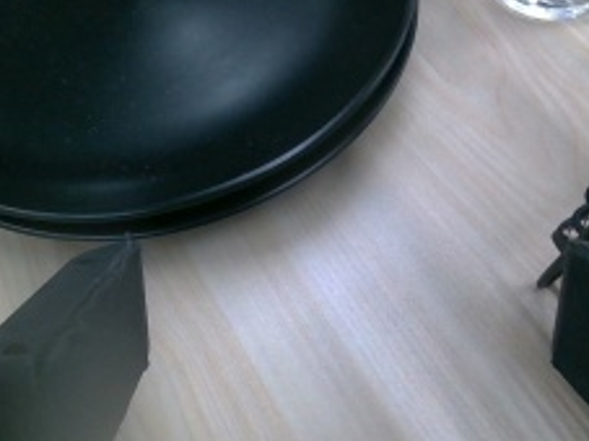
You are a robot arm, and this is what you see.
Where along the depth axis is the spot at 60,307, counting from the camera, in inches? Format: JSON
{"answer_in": 2.9}

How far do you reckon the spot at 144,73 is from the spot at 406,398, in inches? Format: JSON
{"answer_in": 5.9}

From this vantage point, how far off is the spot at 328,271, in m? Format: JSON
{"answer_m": 0.195}

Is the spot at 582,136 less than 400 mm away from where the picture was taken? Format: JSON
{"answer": true}

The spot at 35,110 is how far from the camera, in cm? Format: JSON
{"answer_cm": 20.6}

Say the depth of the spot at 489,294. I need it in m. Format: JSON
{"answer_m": 0.187}

